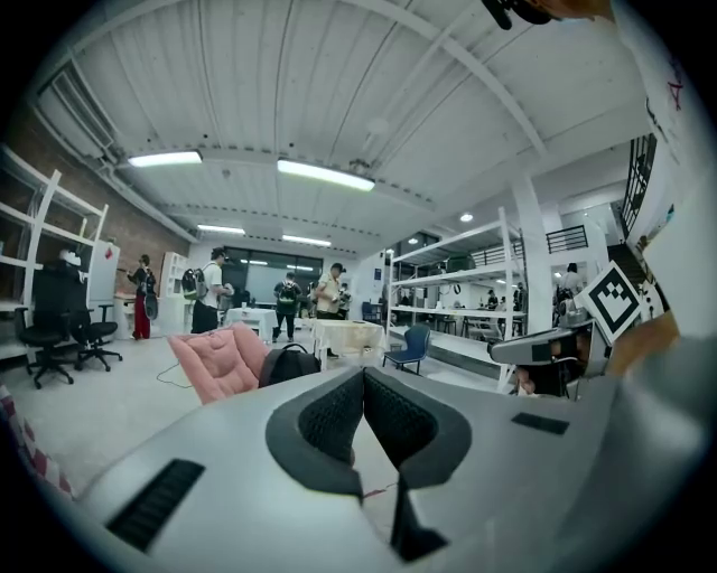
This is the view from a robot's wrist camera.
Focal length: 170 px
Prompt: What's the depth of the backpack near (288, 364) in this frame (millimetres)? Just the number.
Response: 786

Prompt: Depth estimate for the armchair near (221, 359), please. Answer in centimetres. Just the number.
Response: 65.2

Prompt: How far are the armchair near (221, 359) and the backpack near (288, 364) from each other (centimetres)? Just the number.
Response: 34.4

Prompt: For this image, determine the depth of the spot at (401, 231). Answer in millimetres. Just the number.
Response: 3839

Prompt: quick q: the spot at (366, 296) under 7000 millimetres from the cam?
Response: yes

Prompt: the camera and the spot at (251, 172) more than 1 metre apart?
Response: yes

